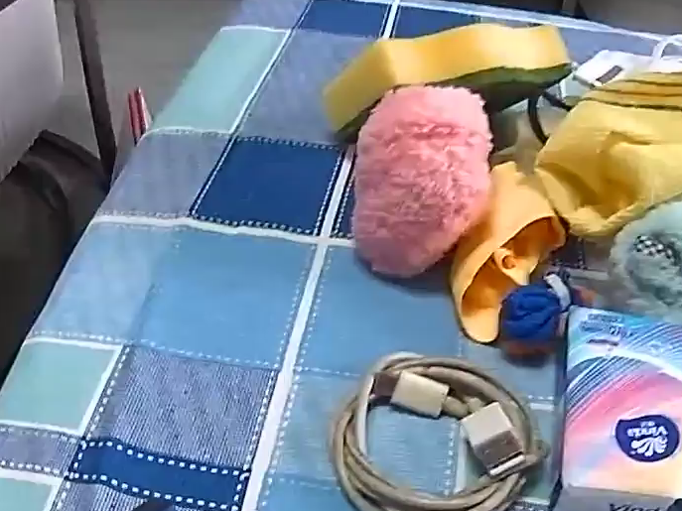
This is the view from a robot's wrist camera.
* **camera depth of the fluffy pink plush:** 25.7 cm
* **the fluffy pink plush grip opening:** 5.0 cm
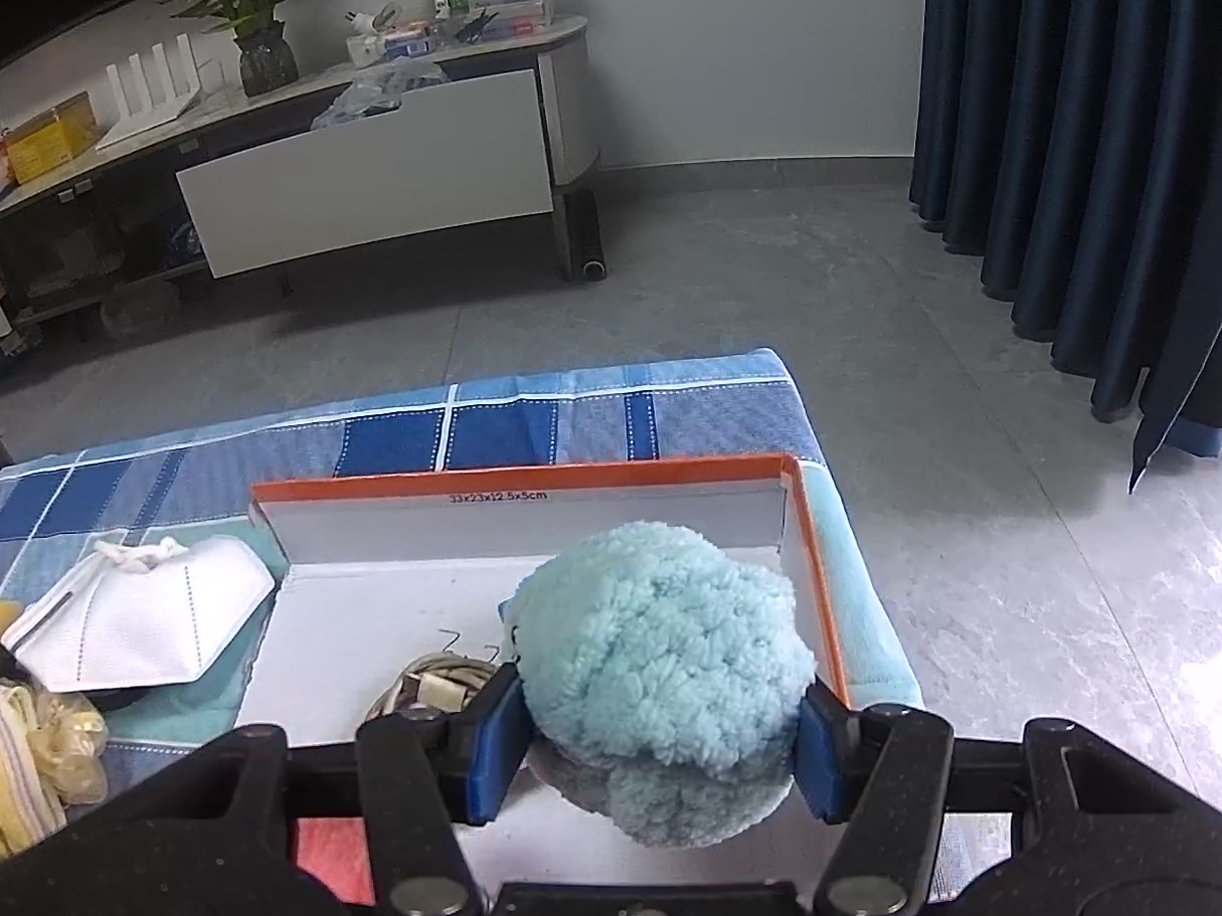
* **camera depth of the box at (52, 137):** 105.8 cm
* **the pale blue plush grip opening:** 4.5 cm
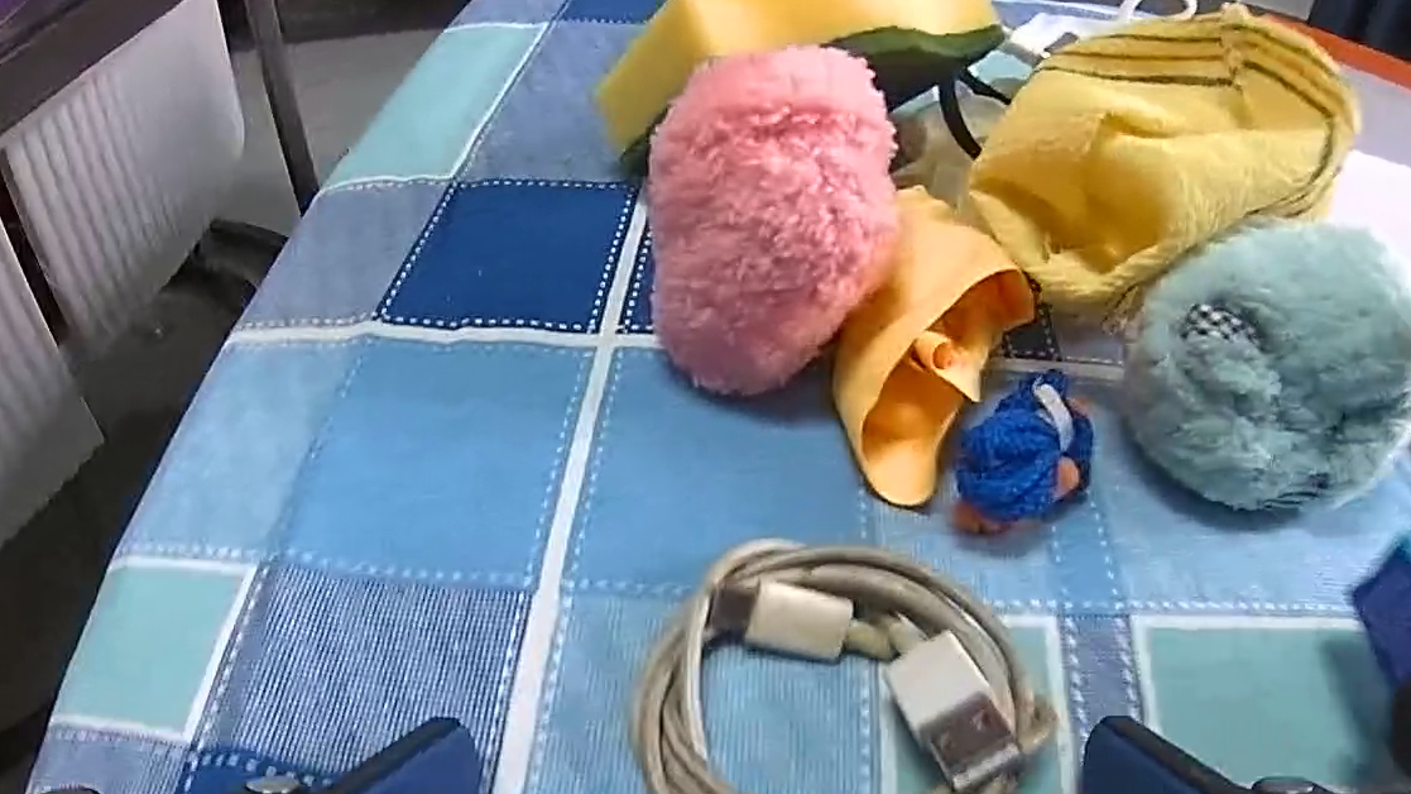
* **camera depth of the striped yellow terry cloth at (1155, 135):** 18.3 cm
